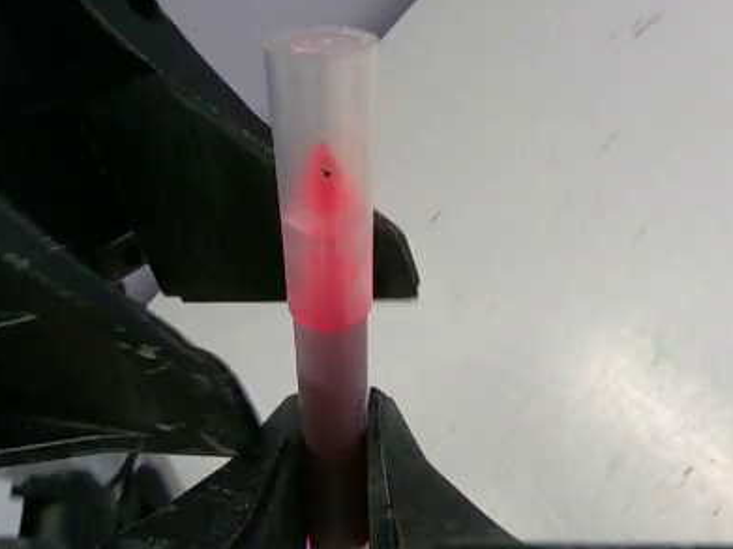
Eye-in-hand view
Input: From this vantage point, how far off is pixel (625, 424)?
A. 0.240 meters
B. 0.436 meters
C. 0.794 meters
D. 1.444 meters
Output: B
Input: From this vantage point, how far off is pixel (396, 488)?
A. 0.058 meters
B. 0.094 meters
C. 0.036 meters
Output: B
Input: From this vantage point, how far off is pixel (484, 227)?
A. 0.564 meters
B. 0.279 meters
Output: A
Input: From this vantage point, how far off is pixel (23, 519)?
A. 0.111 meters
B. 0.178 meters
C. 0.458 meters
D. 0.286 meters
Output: C
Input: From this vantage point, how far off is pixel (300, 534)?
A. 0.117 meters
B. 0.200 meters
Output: A
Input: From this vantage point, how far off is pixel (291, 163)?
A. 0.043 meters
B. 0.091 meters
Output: B
